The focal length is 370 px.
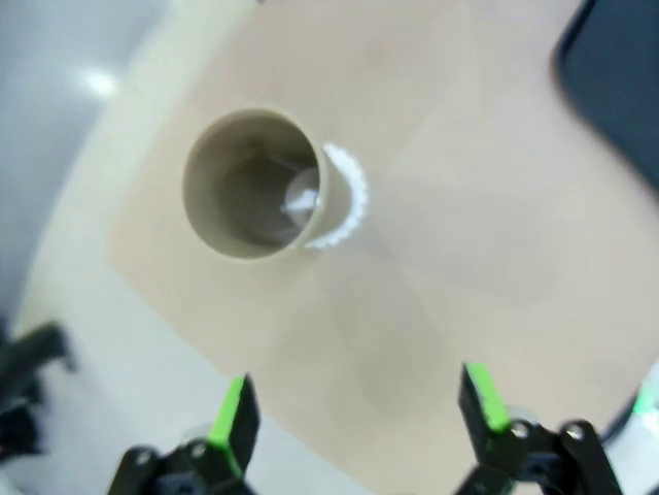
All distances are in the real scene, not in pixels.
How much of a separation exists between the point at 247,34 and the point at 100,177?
25.1 cm

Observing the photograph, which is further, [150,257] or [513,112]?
[150,257]

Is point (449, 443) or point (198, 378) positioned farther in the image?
point (198, 378)

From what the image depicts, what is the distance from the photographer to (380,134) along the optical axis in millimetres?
331

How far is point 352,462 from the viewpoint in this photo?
0.362 metres

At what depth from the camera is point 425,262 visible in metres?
0.331

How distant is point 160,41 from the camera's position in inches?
14.94

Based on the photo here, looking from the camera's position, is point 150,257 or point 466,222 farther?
point 150,257

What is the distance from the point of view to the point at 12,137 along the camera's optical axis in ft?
2.182

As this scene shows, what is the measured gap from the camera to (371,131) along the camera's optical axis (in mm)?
333

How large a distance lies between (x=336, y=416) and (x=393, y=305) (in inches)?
5.14

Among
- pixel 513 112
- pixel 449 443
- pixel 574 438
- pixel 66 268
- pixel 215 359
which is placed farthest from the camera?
pixel 66 268

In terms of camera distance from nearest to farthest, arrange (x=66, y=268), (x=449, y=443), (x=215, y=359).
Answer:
(x=449, y=443), (x=215, y=359), (x=66, y=268)

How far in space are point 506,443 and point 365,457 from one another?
1.036 ft

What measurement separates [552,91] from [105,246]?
1.720ft

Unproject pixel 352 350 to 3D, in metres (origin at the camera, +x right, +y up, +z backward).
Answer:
(0.023, -0.093, -0.352)

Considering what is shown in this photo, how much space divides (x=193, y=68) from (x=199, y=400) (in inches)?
14.89

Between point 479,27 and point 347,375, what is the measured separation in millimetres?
367

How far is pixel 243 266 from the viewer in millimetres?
370

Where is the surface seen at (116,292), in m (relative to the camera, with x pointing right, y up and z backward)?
(-0.259, -0.048, -0.410)

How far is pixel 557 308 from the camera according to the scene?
30.8cm

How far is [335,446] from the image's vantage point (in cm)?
36.4

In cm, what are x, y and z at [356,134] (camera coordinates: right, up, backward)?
(2.6, 10.9, -33.6)
